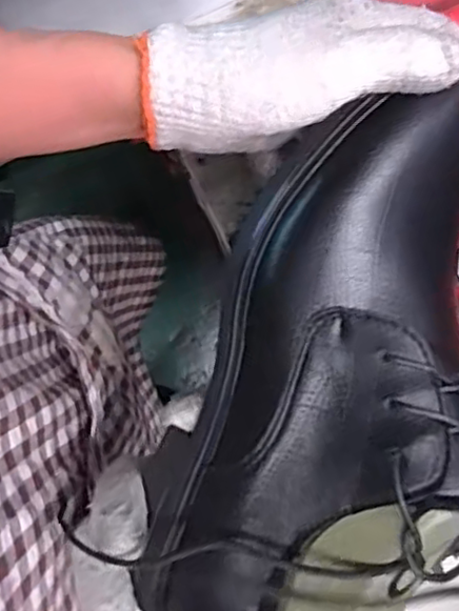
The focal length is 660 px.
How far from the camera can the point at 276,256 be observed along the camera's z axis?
278mm

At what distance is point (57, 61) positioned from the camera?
0.264 meters

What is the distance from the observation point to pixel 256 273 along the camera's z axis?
0.921ft

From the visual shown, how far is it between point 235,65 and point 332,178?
0.206ft

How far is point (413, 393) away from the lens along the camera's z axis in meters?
0.254

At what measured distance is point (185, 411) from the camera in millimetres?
305

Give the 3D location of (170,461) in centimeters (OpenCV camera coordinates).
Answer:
(-2.5, 6.2, 31.0)

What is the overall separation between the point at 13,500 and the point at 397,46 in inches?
9.76

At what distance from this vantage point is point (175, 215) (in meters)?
0.866

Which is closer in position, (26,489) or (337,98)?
(337,98)

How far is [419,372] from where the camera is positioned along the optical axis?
25.5cm

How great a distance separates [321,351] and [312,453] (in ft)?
0.121

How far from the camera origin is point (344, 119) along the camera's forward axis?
0.877 feet

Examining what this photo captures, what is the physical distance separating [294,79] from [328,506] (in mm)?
160

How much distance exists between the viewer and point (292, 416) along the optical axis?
0.885 ft

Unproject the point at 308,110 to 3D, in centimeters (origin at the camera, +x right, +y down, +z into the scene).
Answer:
(3.2, -7.9, 25.5)

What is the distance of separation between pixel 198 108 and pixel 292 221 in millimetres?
61

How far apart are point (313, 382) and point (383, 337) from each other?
3.2 centimetres

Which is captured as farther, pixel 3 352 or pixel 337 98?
pixel 3 352

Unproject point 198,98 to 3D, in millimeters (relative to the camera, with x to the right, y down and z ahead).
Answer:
(-13, -84, 254)
